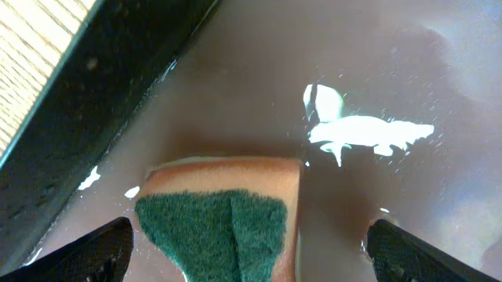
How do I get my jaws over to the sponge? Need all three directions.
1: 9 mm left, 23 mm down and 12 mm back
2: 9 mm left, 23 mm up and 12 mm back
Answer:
2
